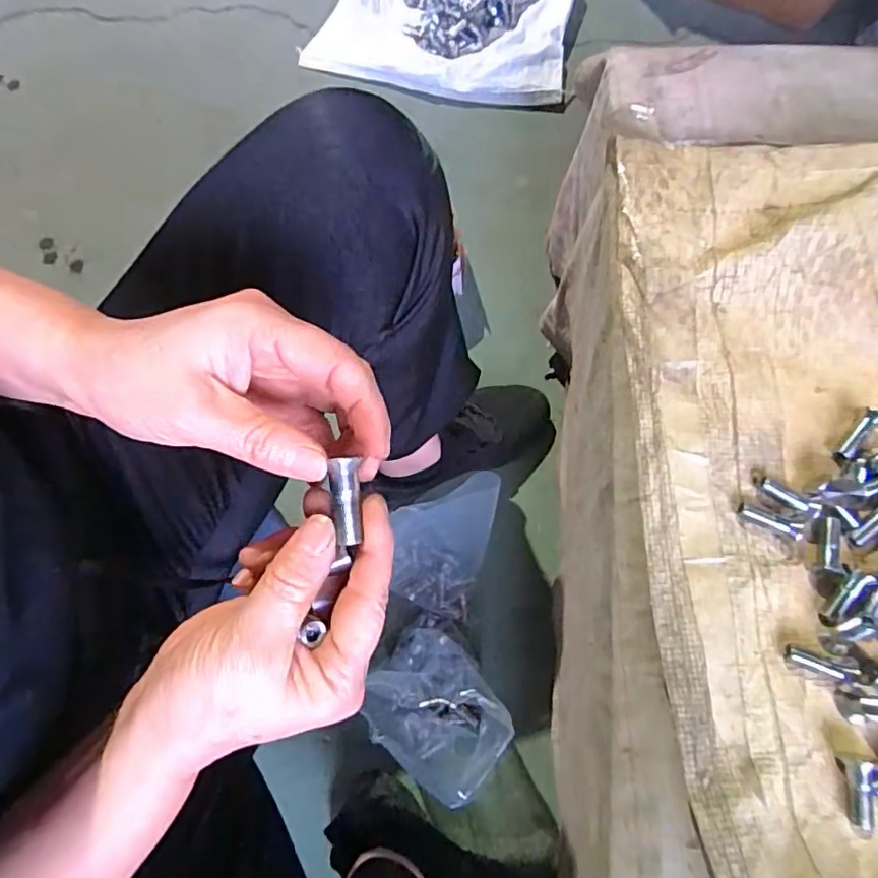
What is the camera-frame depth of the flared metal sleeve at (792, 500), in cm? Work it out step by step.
Opposite edges: (756, 481), (820, 515)
True span across the view ≈ 4.5 cm
Span in pixels = √((820 - 756)² + (515 - 481)²) = 72 px
Focal length ≈ 580 px
Depth = focal length · true span / span in pixels = 580 · 4.5 / 72 = 36.2 cm
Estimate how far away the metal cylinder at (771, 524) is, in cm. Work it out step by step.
Opposite edges: (737, 508), (805, 535)
True span across the view ≈ 4.5 cm
Span in pixels = √((805 - 737)² + (535 - 508)²) = 73 px
Depth = focal length · true span / span in pixels = 580 · 4.5 / 73 = 35.8 cm
